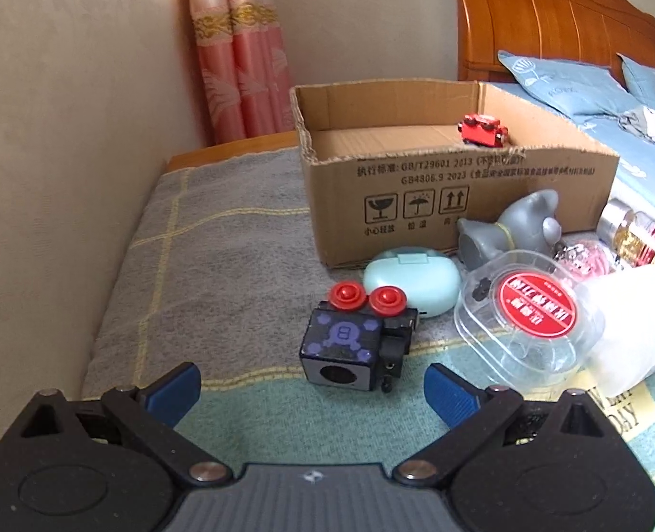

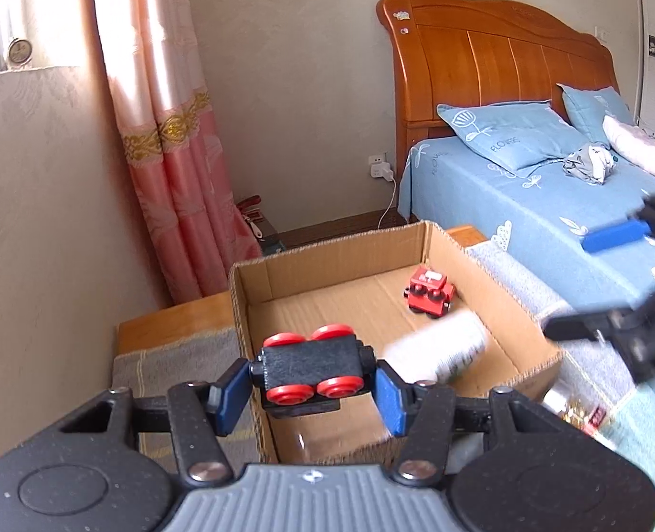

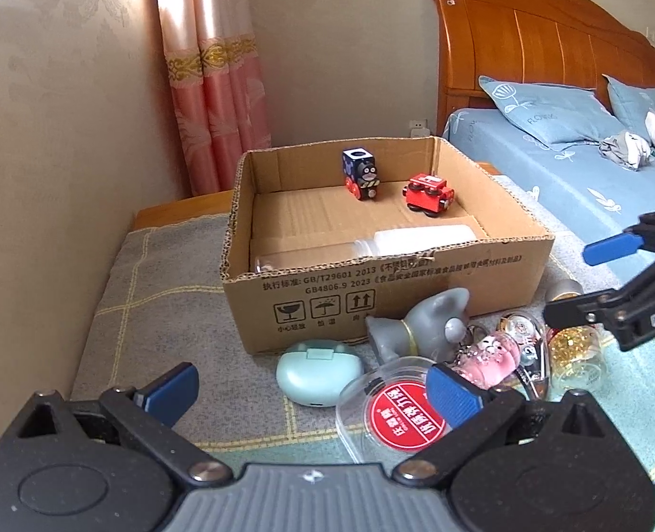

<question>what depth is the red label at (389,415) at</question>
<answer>18 cm</answer>
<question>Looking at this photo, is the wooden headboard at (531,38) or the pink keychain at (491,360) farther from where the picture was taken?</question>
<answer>The wooden headboard</answer>
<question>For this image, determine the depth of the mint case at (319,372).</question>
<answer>22 cm</answer>
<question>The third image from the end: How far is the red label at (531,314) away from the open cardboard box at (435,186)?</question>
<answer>9 cm</answer>
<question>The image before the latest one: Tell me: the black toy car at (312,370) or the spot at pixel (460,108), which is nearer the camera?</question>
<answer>The black toy car at (312,370)</answer>
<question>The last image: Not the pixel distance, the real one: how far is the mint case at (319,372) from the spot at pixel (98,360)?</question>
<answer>20 cm</answer>
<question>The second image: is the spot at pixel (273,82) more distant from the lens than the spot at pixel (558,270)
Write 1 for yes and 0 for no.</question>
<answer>1</answer>
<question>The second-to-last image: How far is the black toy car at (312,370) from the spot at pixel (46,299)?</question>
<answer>28 cm</answer>
